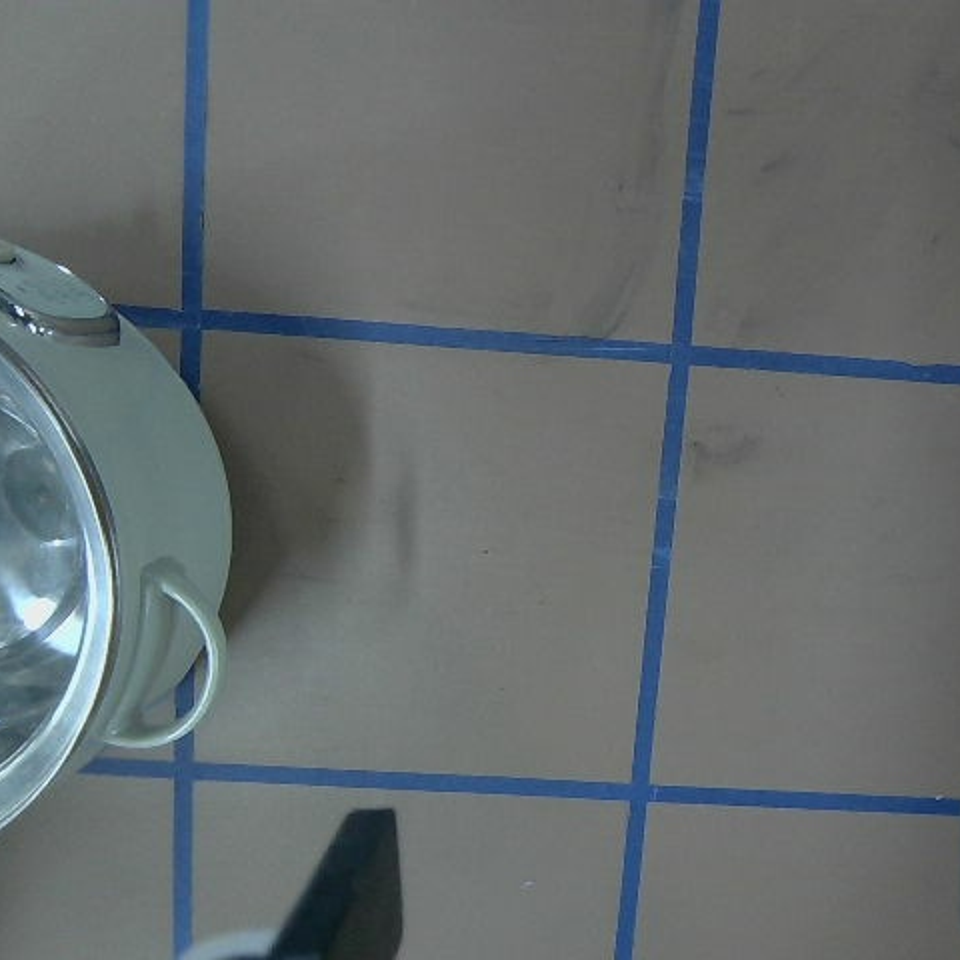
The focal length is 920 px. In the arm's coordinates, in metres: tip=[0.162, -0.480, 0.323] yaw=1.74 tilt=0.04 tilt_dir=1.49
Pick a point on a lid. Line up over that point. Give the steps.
Lid: at (37, 585)
Where the gripper would land: (605, 528)
Error right in the picture ≈ -0.269 m
Error up in the picture ≈ -0.015 m
Picture right, in the arm's axes = (cos(yaw), sin(yaw)) = (cos(1.74), sin(1.74)) = (-0.168, 0.986)
Picture up, in the arm's axes = (-sin(yaw), cos(yaw)) = (-0.986, -0.168)
Move = error right × picture right + error up × picture up = -0.269 × (-0.168, 0.986) + (-0.015) × (-0.986, -0.168) = (0.060, -0.263) m
Target = tip + move = (0.162, -0.480) + (0.060, -0.263) = (0.222, -0.743) m
Distance to move = √(0.060² + (-0.263)²) = 0.270 m
Already lined up (within 0.02 m)? 0.270 ≥ 0.02, so no
